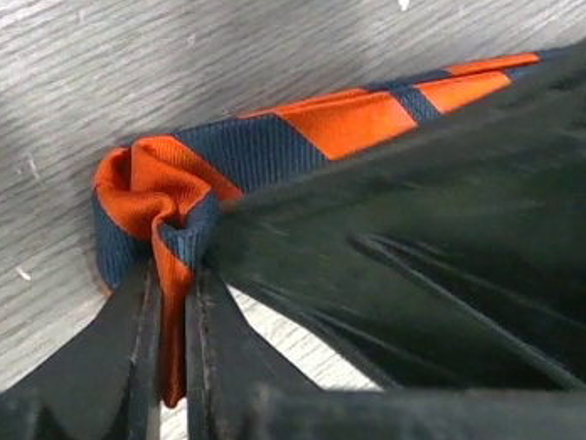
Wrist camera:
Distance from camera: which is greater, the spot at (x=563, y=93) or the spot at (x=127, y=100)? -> the spot at (x=127, y=100)
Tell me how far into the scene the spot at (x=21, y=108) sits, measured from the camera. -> 13.6 cm
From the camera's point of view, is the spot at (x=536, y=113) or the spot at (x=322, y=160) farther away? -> the spot at (x=322, y=160)
